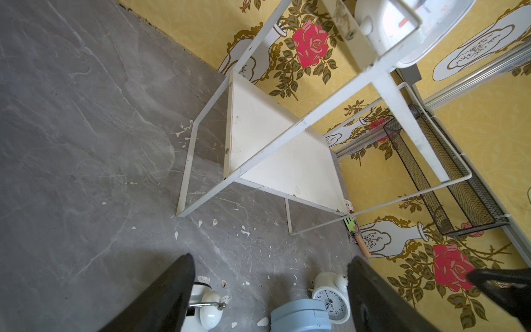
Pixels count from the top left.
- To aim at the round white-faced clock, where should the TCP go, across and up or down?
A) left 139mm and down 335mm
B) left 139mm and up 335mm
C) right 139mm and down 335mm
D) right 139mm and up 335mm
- C
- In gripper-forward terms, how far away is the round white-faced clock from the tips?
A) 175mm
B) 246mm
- A
